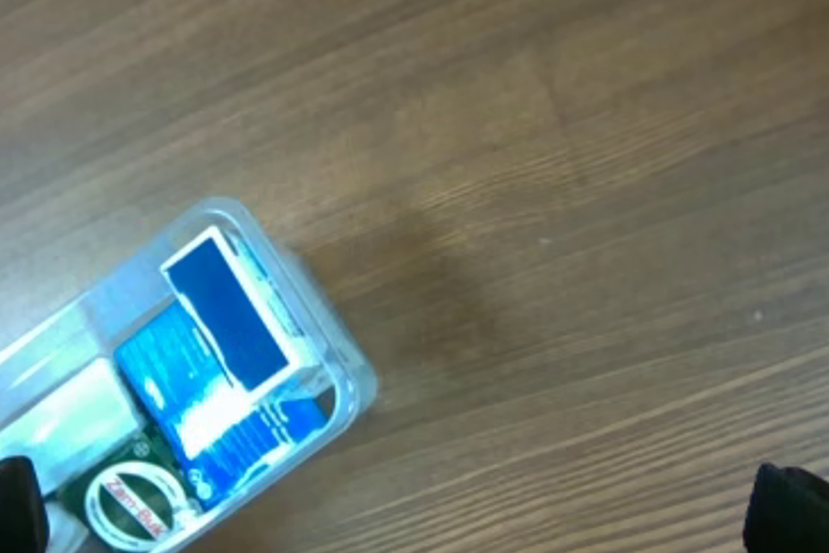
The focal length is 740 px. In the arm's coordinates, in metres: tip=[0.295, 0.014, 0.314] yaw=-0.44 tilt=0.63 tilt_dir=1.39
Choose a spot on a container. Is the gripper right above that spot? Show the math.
Container: at (191, 377)
Spot straight below the gripper: (524, 388)
Gap right in the picture ≈ -0.182 m
Gap up in the picture ≈ 0.005 m
Picture right, in the arm's axes = (cos(yaw), sin(yaw)) = (cos(-0.44), sin(-0.44)) = (0.905, -0.426)
Picture up, in the arm's axes = (-sin(yaw), cos(yaw)) = (0.426, 0.905)
Move = gap right × picture right + gap up × picture up = -0.182 × (0.905, -0.426) + 0.005 × (0.426, 0.905) = (-0.163, 0.082) m
Target = tip + move = (0.295, 0.014) + (-0.163, 0.082) = (0.132, 0.096) m
Distance to move = √((-0.163)² + 0.082²) = 0.182 m
Lined up (within 0.02 m)? 0.182 ≥ 0.02, so no
